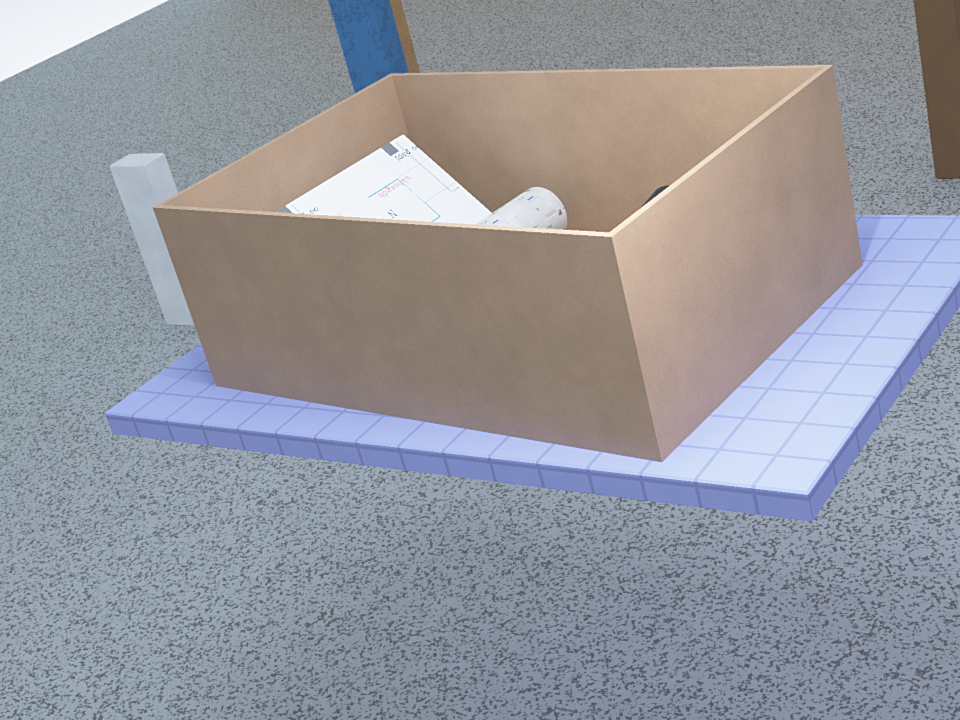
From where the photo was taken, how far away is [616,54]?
15.840ft

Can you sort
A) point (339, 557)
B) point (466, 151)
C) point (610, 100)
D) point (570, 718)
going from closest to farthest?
point (610, 100) < point (466, 151) < point (570, 718) < point (339, 557)

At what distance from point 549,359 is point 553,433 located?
0.271 ft

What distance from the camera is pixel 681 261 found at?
4.536ft

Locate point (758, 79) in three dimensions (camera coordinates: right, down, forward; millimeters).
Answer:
(284, -287, 1608)

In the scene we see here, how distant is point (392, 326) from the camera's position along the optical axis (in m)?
1.530

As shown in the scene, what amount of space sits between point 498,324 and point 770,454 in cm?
27.1

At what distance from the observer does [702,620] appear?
7.229 feet

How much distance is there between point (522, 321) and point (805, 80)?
411 mm

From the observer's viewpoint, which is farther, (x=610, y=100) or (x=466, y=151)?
(x=466, y=151)

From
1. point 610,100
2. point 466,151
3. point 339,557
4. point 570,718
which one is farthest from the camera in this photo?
point 339,557

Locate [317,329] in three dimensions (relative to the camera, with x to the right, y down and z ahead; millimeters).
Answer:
(-166, -31, 1606)

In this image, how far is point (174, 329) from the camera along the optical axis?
3.676m

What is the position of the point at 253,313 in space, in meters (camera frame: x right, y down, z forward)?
(-0.239, -0.049, 1.662)

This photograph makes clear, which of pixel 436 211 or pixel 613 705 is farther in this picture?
pixel 613 705

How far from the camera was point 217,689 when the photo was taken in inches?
92.07

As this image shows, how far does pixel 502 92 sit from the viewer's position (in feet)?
6.007

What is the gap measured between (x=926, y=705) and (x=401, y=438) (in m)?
0.818

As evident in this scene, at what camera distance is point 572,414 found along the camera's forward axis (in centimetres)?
143.3

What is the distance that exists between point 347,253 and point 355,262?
1.2 centimetres

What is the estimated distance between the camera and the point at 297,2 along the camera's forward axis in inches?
264.04

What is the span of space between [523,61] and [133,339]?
1867 mm
